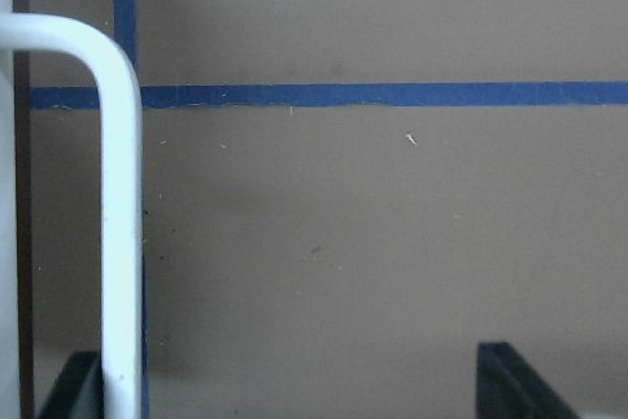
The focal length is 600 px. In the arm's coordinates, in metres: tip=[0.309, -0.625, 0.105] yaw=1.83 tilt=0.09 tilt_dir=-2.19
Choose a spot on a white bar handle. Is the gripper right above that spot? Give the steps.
White bar handle: at (117, 217)
Where the gripper would land: (287, 266)
Error right in the picture ≈ -0.039 m
Error up in the picture ≈ 0.041 m
Picture right, in the arm's axes = (cos(yaw), sin(yaw)) = (cos(1.83), sin(1.83)) = (-0.256, 0.967)
Picture up, in the arm's axes = (-sin(yaw), cos(yaw)) = (-0.967, -0.256)
Move = error right × picture right + error up × picture up = -0.039 × (-0.256, 0.967) + 0.041 × (-0.967, -0.256) = (-0.030, -0.048) m
Goal = tip + move = (0.309, -0.625) + (-0.030, -0.048) = (0.279, -0.673) m
Distance to move = √((-0.030)² + (-0.048)²) = 0.057 m
Lined up (within 0.02 m)? 0.057 ≥ 0.02, so no
